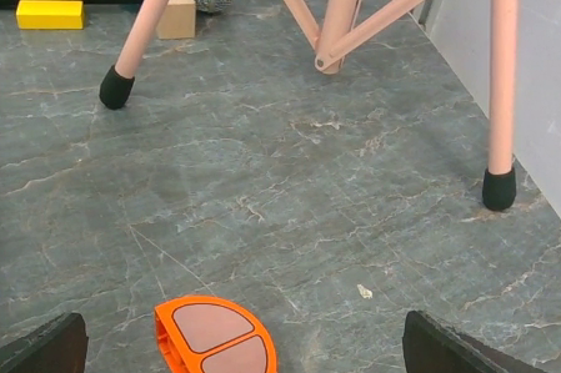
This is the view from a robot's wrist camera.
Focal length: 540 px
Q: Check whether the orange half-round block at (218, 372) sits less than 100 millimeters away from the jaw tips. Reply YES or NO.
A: YES
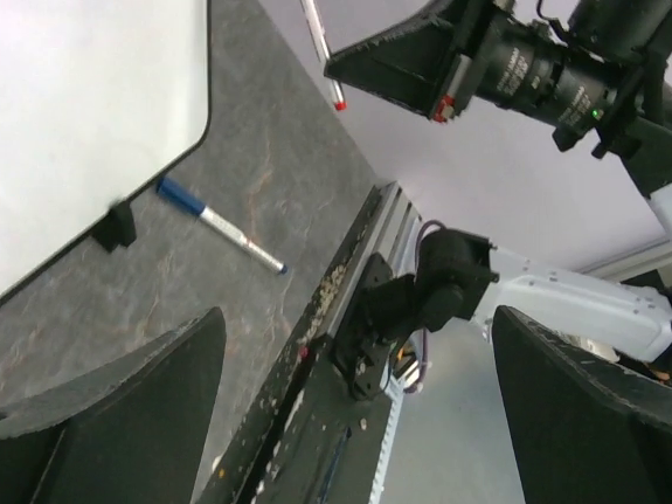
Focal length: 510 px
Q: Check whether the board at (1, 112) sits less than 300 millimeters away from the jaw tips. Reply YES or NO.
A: YES
